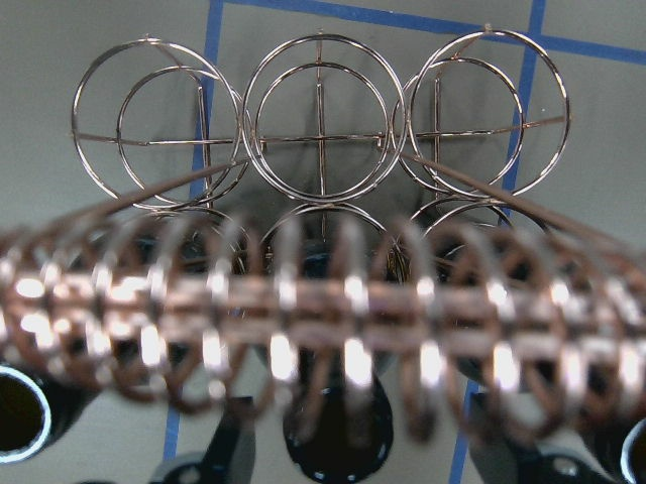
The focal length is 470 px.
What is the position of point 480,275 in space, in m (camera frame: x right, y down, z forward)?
(0.046, 0.011, 0.142)

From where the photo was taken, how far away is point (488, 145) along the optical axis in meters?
0.355

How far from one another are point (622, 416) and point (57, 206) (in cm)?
37.6

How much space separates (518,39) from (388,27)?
9.2 cm

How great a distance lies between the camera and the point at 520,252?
6.19 inches

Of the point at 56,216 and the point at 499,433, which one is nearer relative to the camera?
the point at 499,433

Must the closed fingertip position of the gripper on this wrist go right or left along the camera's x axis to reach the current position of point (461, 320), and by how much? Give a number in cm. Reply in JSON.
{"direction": "right", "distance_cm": 2.3}

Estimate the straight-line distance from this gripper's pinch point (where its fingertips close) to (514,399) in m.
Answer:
0.246

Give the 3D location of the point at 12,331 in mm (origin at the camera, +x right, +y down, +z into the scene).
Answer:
(-80, 23, 117)

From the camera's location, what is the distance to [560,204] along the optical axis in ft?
1.187

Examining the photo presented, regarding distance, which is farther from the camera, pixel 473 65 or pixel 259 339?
pixel 473 65

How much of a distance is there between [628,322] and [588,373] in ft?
0.061

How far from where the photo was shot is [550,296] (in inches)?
4.93

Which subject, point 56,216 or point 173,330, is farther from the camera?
point 56,216

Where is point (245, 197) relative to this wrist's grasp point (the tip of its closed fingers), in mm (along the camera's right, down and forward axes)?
(-74, -92, 198)

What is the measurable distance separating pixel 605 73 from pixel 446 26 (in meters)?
0.126

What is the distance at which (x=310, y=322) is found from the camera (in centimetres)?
11.3

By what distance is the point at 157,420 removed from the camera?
1.245ft

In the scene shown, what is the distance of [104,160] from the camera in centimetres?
35.2

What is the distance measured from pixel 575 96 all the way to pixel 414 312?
12.47 inches

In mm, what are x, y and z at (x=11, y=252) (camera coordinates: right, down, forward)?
(-99, 4, 145)

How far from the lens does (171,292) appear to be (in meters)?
0.128

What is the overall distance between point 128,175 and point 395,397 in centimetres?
27.4

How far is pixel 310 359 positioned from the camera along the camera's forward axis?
0.515 feet

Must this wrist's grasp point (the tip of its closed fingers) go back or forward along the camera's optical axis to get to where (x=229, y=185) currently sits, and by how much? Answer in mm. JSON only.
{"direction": "forward", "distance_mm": 194}
